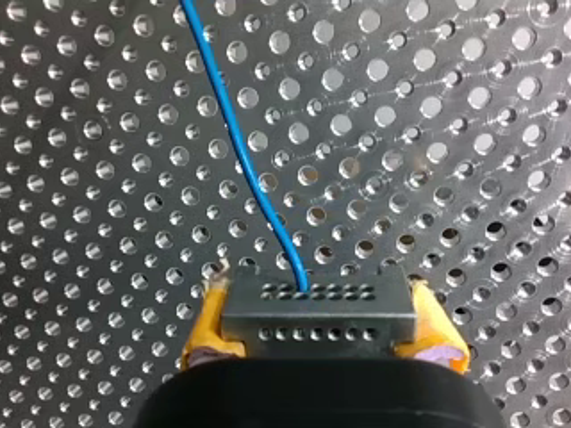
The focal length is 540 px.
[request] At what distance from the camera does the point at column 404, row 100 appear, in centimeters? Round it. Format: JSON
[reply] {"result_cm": 23}
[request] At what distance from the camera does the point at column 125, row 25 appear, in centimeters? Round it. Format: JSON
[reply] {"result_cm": 25}
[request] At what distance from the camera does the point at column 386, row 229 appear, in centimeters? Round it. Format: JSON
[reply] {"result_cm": 25}
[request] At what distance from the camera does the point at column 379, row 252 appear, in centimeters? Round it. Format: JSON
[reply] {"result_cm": 25}
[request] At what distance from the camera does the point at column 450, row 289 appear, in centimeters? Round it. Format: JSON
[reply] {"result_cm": 25}
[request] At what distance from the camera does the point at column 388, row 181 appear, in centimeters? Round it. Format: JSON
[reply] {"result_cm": 25}
